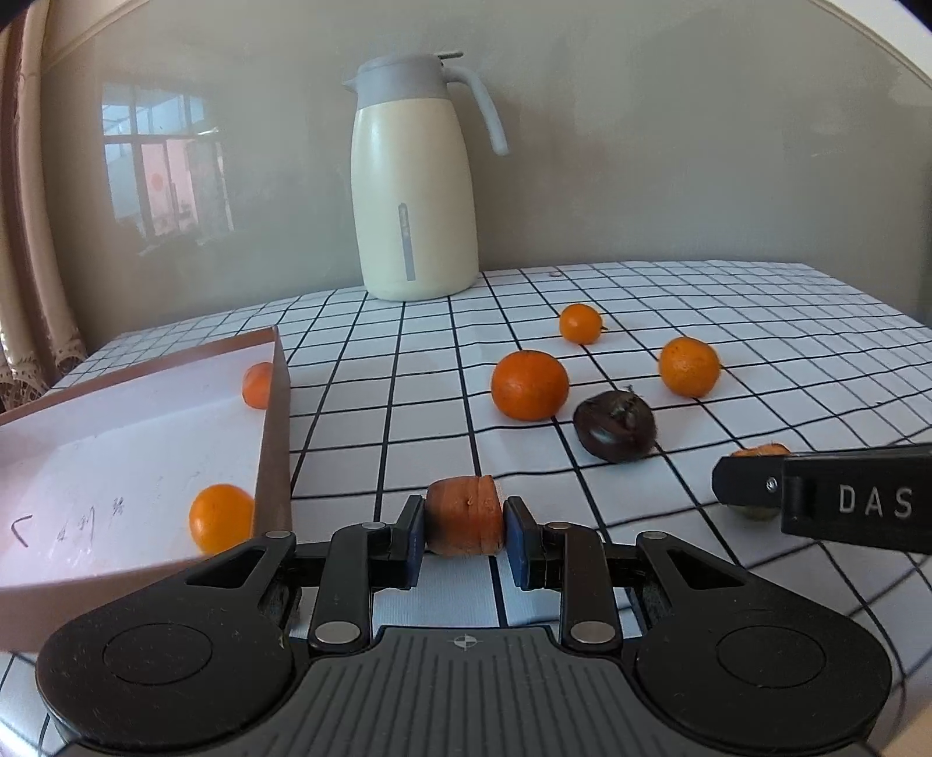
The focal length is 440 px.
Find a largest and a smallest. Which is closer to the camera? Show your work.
Largest: pixel (529, 384), depth ≈ 22.3 cm
Smallest: pixel (579, 322), depth ≈ 31.1 cm
Depths: 22.3 < 31.1
Answer: largest
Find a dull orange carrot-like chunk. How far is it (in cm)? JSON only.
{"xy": [464, 515], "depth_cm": 13.7}
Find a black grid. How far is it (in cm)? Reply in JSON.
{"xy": [757, 326], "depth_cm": 33.6}
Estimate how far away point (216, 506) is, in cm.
14.8
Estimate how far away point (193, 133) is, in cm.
41.7
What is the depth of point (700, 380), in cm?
23.1
